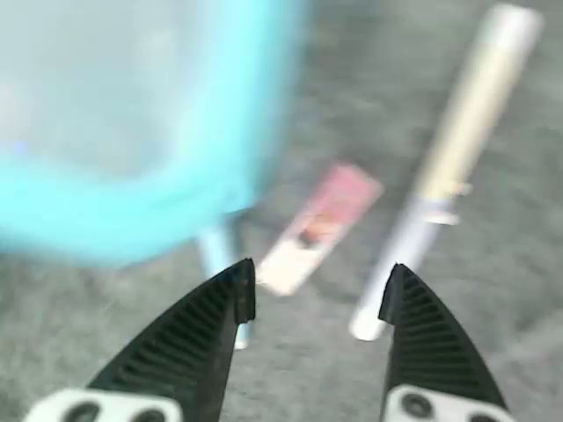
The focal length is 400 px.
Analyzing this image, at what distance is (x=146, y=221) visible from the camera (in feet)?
0.547

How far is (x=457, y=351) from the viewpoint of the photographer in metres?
0.090

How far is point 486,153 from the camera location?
0.512ft

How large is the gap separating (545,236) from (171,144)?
15.9 centimetres

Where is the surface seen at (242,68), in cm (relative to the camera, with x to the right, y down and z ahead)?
(-1.7, -5.3, 14.6)

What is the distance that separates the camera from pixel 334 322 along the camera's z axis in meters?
0.182

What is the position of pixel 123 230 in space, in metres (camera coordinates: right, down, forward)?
(-0.070, 0.008, 0.168)

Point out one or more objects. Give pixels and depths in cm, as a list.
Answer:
- translucent pouch [132, 132]: 15.4 cm
- grey bench [352, 89]: 14.8 cm
- pale pen [449, 167]: 15.8 cm
- flat pink-and-white strip [321, 223]: 15.5 cm
- light-blue stick [220, 256]: 17.1 cm

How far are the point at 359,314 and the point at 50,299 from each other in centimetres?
14.0

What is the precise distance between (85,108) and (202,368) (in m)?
0.115

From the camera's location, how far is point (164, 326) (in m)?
0.097

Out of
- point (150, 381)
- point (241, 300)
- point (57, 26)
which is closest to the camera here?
point (150, 381)

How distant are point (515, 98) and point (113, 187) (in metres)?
0.160

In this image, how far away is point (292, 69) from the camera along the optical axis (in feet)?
0.478

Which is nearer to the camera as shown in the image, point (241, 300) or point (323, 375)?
point (241, 300)

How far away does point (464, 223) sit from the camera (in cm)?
16.6

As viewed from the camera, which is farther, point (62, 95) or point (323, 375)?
point (323, 375)

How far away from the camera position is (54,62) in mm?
146
